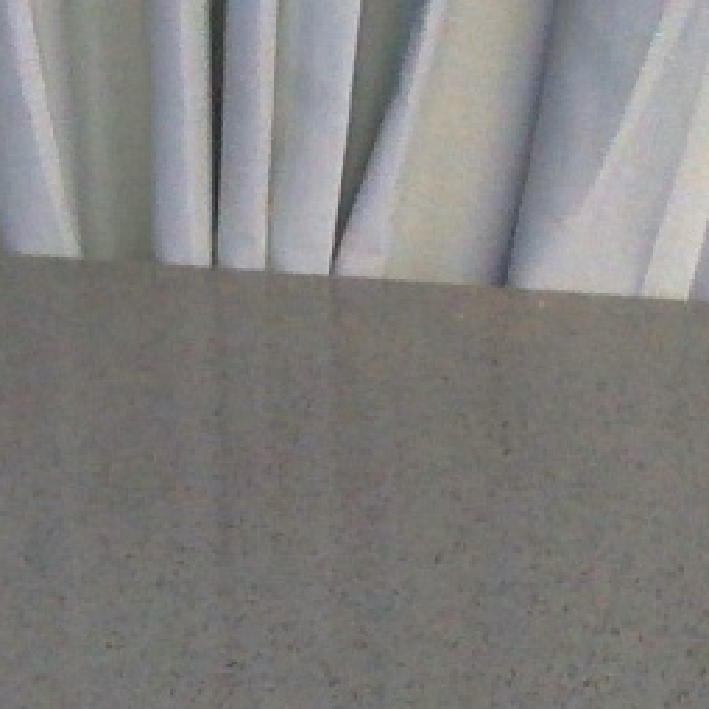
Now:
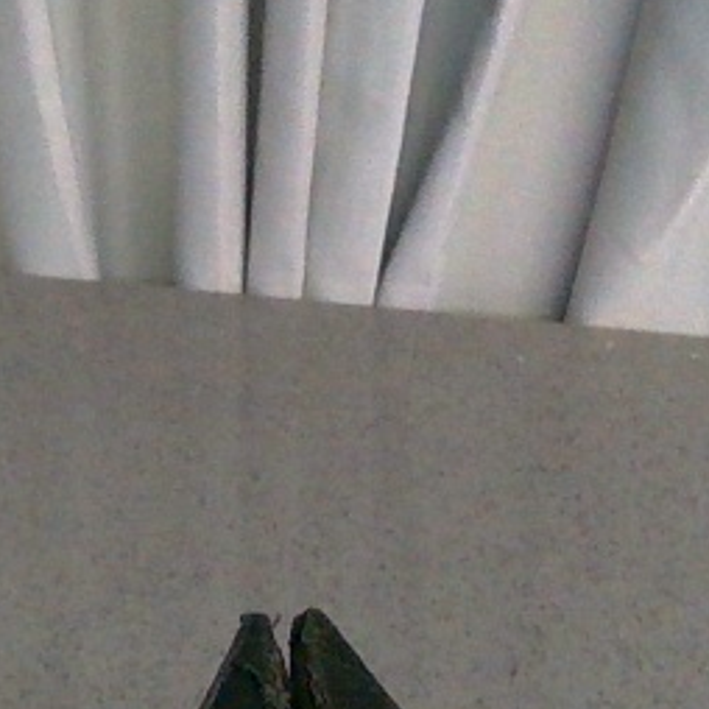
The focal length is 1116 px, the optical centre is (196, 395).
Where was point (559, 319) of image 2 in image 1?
[499, 285]
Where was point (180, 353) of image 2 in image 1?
[152, 315]
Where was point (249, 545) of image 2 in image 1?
[207, 469]
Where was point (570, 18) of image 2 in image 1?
[495, 6]
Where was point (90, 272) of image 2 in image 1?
[74, 249]
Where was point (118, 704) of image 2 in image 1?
[85, 593]
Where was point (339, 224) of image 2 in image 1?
[295, 198]
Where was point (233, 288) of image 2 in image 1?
[203, 262]
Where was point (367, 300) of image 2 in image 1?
[324, 269]
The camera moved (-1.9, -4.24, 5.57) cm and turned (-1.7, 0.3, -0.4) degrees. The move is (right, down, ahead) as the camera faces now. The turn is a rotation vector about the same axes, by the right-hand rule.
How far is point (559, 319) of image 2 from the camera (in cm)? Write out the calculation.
Match in image 1: (499, 285)
Lens distortion: small
Without the rotation = (499, 285) rotated by (1.7, -0.3, 0.4) degrees = (495, 254)
Shift in y = 254 - 319 = -65 px
Pixels from centre = 254 - 395 = -141 px
Depth = (focal length * move down - pixels from centre * move ahead) / shift = (1116 * (-4.24) - (-141) * 5.57) / (-65) = (-4731.84 - (-785.37)) / (-65) = -3946.47 / (-65) = 60.7 cm
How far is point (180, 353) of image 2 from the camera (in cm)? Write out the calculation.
Match in image 1: (152, 315)
Lens distortion: small
Without the rotation = (152, 315) rotated by (1.7, -0.3, 0.4) degrees = (147, 281)
Shift in y = 281 - 353 = -72 px
Pixels from centre = 281 - 395 = -114 px
Depth = (focal length * move down - pixels from centre * move ahead) / shift = (1116 * (-4.24) - (-114) * 5.57) / (-72) = (-4731.84 - (-634.98)) / (-72) = -4096.86 / (-72) = 56.9 cm
